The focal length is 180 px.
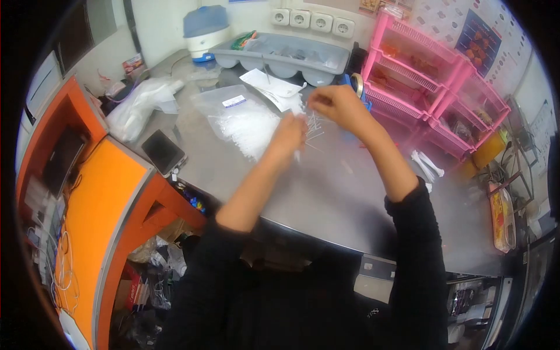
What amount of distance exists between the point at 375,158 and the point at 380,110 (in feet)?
1.396

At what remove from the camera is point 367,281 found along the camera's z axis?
3.318ft

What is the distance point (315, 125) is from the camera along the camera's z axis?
447 millimetres

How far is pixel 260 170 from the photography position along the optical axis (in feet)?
0.863

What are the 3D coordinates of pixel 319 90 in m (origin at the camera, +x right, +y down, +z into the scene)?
(0.049, -0.142, 0.271)

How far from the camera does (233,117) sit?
1.398 ft

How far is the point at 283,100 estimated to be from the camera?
1.524 ft

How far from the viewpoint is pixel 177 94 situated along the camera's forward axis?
0.493 metres

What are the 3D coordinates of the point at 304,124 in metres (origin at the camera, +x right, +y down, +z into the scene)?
(0.028, -0.094, 0.320)

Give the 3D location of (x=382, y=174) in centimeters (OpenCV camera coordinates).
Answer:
(15.1, -0.2, 26.2)

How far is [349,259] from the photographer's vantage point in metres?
0.665

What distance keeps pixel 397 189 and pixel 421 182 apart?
0.172 feet

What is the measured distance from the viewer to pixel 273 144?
0.271 meters

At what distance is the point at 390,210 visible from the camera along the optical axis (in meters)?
0.281

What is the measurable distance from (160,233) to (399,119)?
1.158m
